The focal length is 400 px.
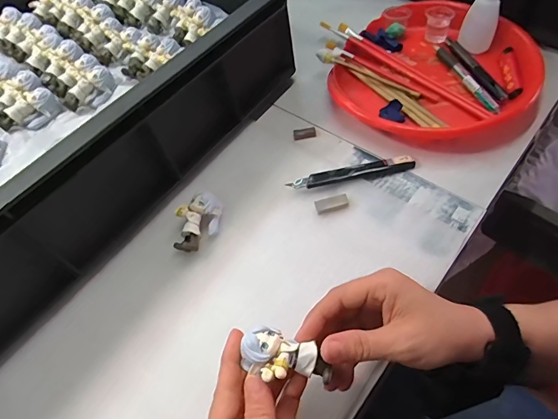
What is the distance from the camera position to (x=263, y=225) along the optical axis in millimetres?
406

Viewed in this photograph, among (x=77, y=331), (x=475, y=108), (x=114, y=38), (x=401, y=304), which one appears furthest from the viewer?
(x=114, y=38)

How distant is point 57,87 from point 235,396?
0.410 meters

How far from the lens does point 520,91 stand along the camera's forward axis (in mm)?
451

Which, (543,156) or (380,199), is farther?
(543,156)

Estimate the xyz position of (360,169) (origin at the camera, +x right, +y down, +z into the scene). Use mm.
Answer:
(88, -43, 426)

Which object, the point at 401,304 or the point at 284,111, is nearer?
the point at 401,304

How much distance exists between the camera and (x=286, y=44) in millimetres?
500

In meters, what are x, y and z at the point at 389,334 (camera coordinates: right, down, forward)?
(0.072, 0.082, 0.256)

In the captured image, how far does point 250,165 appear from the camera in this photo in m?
0.449

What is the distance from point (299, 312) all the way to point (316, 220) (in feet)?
0.308

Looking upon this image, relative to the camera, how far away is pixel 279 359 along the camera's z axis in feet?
0.841

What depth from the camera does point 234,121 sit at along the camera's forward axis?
0.479 meters

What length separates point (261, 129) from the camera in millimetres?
486

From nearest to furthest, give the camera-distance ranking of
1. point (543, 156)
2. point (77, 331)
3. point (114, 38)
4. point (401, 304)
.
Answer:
point (401, 304) → point (77, 331) → point (114, 38) → point (543, 156)

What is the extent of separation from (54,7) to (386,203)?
517 mm

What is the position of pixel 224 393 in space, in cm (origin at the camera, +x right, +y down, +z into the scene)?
(-3.4, 11.7, 25.7)

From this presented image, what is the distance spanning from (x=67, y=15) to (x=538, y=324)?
24.97 inches

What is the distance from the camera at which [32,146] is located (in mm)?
444

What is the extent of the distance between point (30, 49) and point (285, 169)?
1.187 feet

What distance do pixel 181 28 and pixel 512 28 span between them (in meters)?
0.414

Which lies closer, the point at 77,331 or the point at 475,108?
the point at 77,331

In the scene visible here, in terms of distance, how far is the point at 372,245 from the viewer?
380 millimetres
